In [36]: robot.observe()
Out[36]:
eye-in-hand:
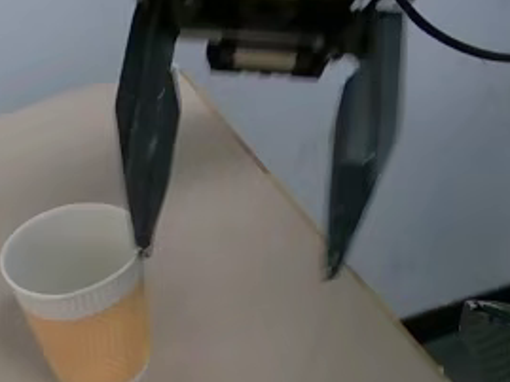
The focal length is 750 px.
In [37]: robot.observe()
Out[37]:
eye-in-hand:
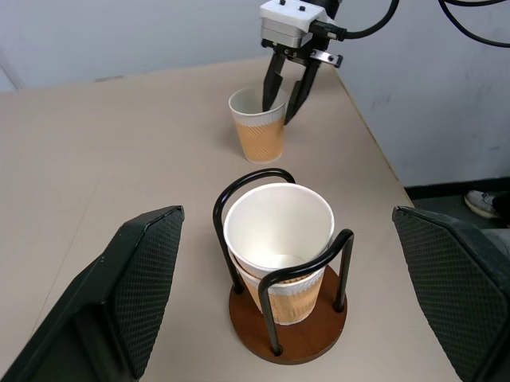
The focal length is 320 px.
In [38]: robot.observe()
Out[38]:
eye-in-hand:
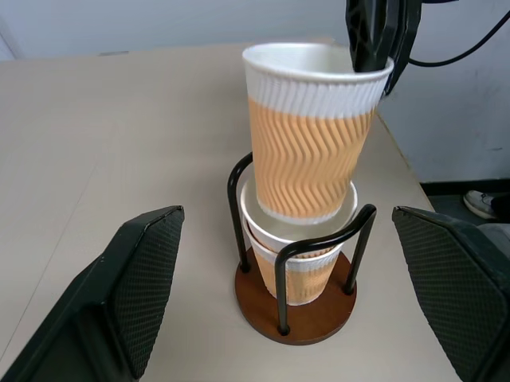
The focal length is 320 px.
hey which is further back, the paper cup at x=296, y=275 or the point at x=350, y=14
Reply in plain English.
I think the paper cup at x=296, y=275.

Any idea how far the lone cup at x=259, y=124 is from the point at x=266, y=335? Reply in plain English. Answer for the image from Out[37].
Approximately 22.6 cm.

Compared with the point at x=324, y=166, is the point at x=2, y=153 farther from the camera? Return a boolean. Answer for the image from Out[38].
True

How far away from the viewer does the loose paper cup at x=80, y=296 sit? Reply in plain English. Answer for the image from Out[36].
Approximately 32.6 cm.

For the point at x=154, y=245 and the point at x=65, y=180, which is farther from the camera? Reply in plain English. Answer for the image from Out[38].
The point at x=65, y=180 is deeper.

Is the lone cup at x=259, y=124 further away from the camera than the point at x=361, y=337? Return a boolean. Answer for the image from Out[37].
True

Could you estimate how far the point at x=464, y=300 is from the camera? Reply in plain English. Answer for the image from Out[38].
Somewhere near 6.9 cm.

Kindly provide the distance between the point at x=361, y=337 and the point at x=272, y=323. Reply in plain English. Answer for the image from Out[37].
Straight line: 9.3 cm.

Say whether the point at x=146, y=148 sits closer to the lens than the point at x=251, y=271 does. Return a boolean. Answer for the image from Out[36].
True

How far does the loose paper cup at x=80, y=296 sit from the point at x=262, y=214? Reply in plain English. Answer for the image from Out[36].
Straight line: 18.6 cm.

